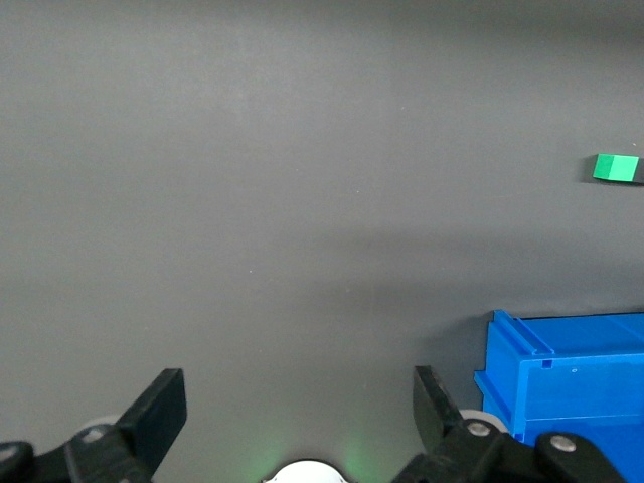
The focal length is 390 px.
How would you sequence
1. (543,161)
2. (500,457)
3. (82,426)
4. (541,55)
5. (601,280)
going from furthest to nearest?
(82,426), (601,280), (543,161), (541,55), (500,457)

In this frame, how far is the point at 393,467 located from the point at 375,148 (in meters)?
0.59

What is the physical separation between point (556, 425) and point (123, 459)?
815 mm

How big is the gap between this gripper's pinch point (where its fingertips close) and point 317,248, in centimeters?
45.8

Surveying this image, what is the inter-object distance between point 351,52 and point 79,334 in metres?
0.63

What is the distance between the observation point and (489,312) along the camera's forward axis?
650 mm

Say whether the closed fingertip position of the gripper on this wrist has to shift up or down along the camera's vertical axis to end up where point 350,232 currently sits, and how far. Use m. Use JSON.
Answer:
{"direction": "up", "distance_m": 0.082}

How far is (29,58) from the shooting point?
0.54 m

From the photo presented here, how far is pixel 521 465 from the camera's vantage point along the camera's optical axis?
0.322 ft

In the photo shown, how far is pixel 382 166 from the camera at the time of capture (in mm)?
586

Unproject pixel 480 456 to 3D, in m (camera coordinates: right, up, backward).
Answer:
(0.038, -0.051, -0.094)

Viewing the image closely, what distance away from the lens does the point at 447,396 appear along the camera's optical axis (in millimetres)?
124

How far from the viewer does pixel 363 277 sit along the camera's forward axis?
63.2cm

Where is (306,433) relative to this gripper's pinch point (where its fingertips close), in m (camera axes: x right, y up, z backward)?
(-0.024, -0.282, -0.549)

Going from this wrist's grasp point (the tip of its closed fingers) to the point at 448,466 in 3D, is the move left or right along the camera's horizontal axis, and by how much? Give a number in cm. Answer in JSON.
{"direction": "right", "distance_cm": 3.7}

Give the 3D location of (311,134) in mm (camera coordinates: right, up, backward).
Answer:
(-20, 164, -572)

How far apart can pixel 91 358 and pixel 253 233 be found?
0.37 metres

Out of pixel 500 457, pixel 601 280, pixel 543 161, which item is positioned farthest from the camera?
pixel 601 280

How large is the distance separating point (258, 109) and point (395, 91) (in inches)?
7.87

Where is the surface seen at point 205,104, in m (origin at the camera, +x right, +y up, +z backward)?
(-0.172, 0.205, -0.561)

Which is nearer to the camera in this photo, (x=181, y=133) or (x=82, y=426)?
(x=181, y=133)

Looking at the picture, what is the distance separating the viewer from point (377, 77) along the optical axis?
552 millimetres

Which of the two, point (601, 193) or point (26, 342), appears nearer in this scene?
point (601, 193)

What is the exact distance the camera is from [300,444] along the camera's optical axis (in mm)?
720

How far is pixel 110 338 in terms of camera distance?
660 millimetres

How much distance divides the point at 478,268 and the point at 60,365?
73.1cm

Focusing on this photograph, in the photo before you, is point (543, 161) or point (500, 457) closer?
point (500, 457)
